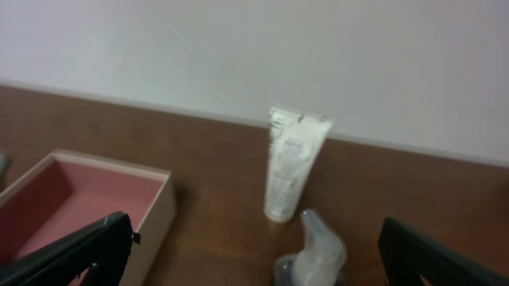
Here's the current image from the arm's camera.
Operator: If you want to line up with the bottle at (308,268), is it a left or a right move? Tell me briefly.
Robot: For the bottle at (308,268), it's right.
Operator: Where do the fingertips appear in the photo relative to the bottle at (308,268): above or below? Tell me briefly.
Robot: In the photo, the fingertips are above the bottle at (308,268).
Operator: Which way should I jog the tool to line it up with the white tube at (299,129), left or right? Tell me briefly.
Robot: Hmm, right.
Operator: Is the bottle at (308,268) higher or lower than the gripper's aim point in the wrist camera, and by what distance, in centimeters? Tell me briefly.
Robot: You need 13.3 cm down.
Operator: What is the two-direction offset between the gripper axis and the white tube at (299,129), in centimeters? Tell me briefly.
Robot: Move 5.6 cm right and 4.6 cm down.
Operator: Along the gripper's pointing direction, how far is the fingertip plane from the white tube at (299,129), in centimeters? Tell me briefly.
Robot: Looks like 22.1 cm.
